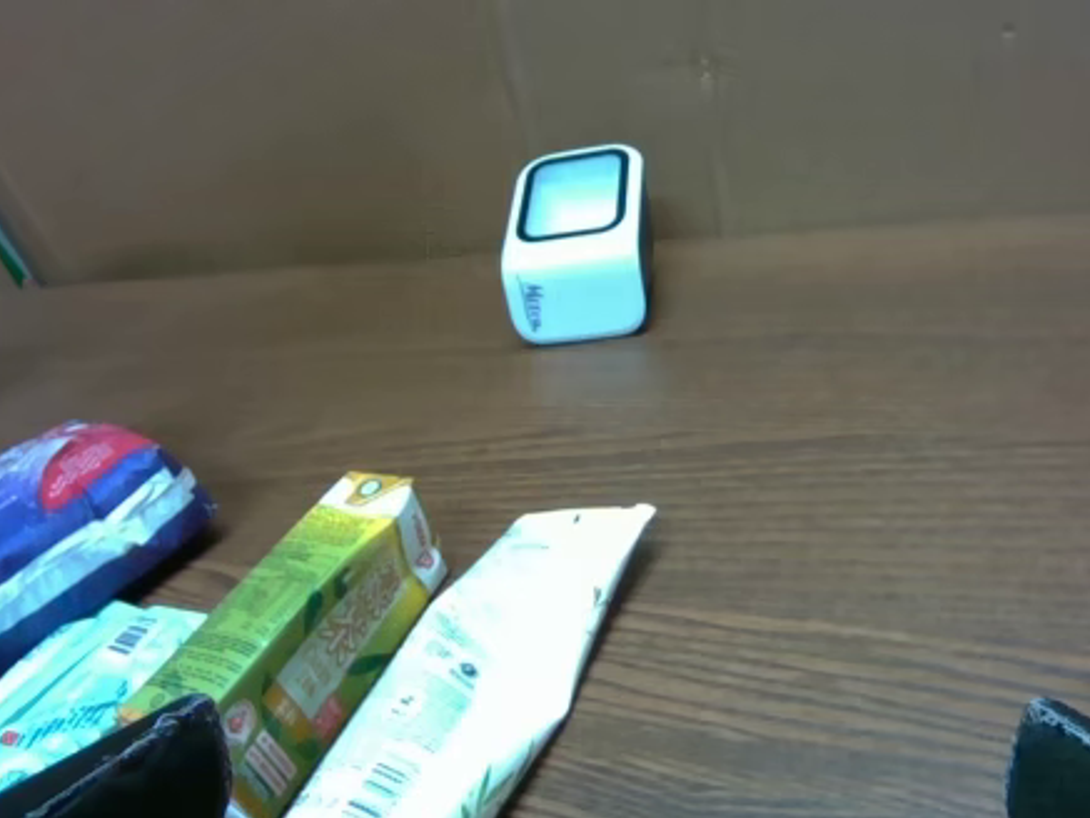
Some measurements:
If the camera moved only as far as the tube is away, would it still fall short of the scanner? -> yes
Of the statements the tube is nearer or the scanner is nearer, regarding closeness to the lens, which one is an error? -> the scanner is nearer
Which of the tube or the scanner leaves more empty space between itself and the bottom of the image? -> the scanner
